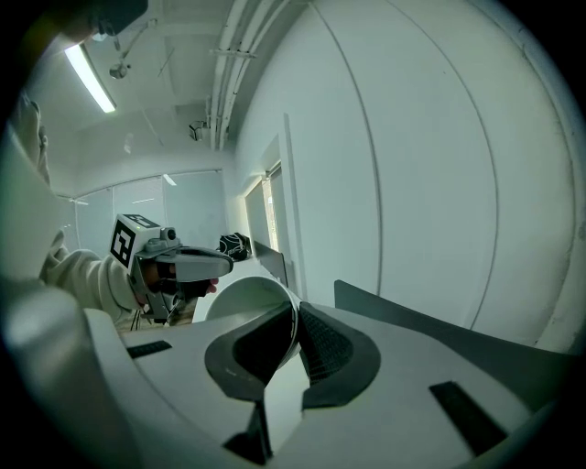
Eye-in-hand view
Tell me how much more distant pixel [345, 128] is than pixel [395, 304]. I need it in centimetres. 15.2 cm
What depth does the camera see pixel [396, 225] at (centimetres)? 33.8 cm
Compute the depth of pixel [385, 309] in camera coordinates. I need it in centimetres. 27.4 cm
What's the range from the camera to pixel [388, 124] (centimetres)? 28.3 cm
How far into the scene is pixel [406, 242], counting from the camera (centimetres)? 31.9 cm
